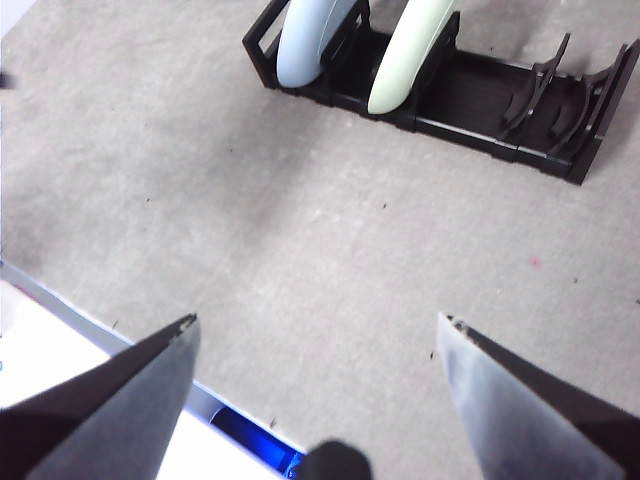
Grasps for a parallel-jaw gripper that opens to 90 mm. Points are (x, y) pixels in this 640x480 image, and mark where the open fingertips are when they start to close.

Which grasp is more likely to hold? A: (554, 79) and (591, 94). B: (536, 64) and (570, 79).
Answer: B

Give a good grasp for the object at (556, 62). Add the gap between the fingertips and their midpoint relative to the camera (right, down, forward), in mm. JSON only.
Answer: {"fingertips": [[538, 69], [564, 77]], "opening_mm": 28, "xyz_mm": [233, -172, 472]}

